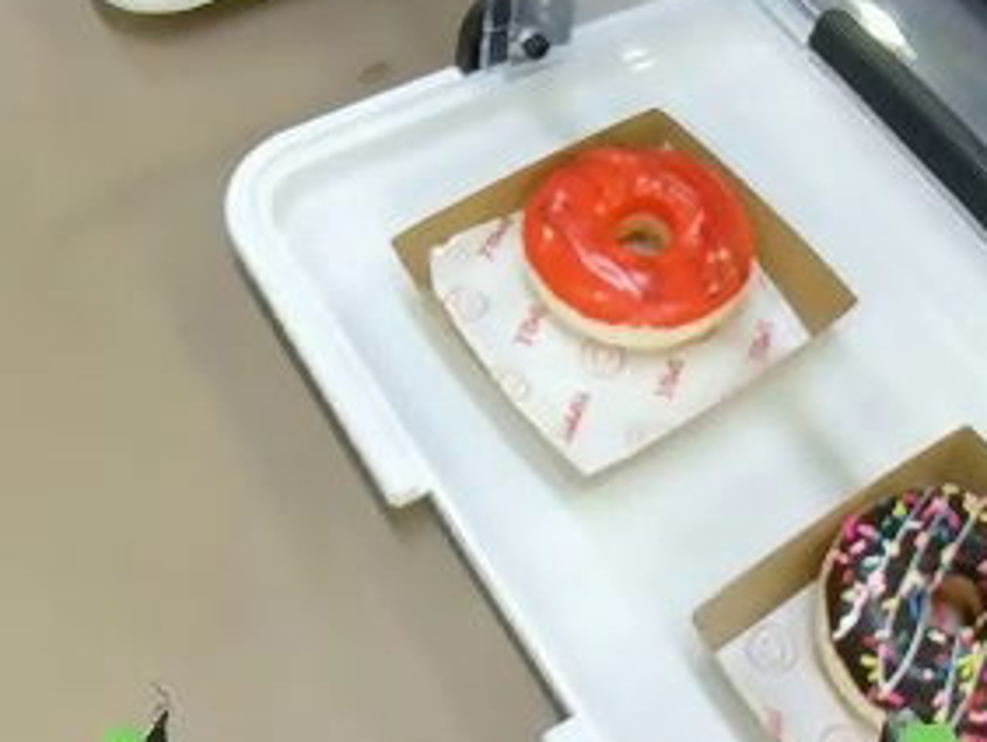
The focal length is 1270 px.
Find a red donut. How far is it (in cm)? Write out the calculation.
Position in the image: (631, 232)
Edge pixels: (526, 248), (754, 248)
Span in the image = 754 - 526 = 228 px
Actual span ≈ 9.2 cm
Depth = focal length * actual span / span in the image = 1270 * 9.2 / 228 = 51.2 cm
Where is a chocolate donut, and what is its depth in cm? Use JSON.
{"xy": [943, 593], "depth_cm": 42.5}
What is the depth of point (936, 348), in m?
0.518
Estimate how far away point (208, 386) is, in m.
0.496
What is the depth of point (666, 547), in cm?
46.4
